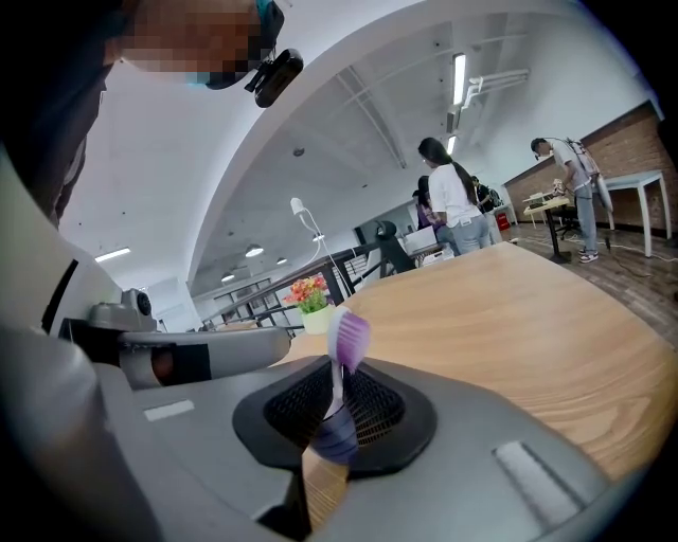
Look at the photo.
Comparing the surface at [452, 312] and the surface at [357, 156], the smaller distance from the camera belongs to the surface at [452, 312].
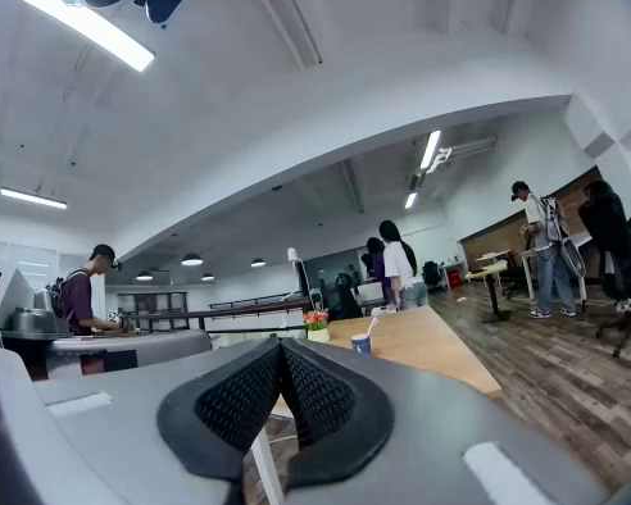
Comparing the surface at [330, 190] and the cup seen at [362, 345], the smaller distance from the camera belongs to the cup seen at [362, 345].
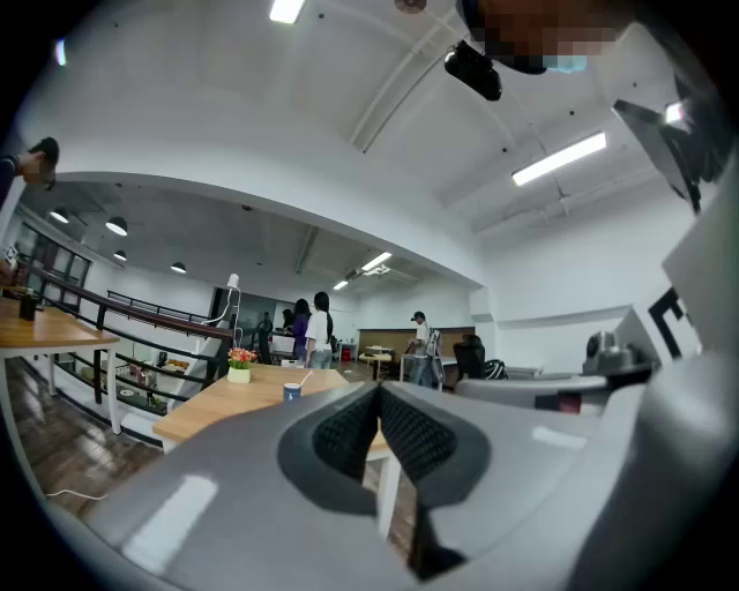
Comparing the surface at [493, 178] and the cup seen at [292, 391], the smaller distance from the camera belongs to the cup seen at [292, 391].
